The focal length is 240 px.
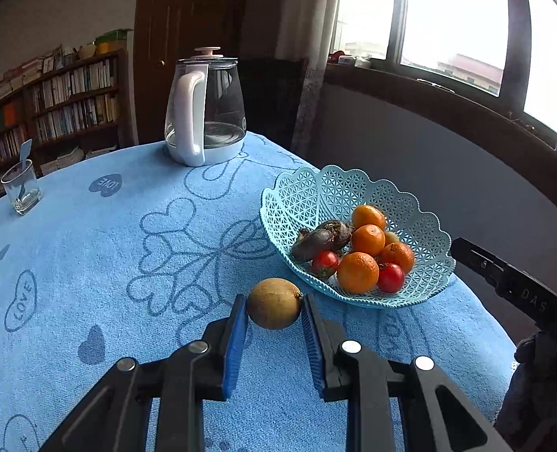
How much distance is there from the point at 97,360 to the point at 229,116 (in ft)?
1.30

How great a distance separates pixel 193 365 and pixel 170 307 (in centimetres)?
14.3

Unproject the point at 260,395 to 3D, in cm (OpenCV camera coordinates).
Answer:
(-1.2, 12.0, 14.2)

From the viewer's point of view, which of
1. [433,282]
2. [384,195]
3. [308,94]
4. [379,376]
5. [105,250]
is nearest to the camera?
[379,376]

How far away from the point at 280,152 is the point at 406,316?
37.1 cm

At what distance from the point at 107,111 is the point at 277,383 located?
1.88 metres

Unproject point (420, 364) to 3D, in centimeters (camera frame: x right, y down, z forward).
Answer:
(4.8, 4.5, 6.1)

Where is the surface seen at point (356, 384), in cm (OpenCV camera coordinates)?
(2.3, 4.6, 5.8)

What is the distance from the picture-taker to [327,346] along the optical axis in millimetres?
77

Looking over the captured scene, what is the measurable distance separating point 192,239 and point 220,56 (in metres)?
0.31

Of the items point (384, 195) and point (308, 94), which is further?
point (308, 94)

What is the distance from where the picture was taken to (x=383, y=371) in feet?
0.20

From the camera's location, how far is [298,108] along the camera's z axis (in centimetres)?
108.0

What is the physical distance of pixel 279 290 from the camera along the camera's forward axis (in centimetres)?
11.3

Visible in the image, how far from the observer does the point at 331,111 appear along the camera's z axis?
1.04 m

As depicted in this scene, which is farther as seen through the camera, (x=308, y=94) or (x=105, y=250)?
(x=308, y=94)

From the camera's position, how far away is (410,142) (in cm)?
69.8

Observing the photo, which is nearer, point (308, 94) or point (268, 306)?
point (268, 306)

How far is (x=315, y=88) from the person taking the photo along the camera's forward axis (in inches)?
40.63

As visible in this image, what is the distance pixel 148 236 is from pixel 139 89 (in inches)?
71.37

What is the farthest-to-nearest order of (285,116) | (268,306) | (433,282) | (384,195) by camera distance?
(285,116) > (384,195) > (433,282) > (268,306)

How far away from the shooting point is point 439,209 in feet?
2.11

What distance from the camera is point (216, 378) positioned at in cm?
6.4
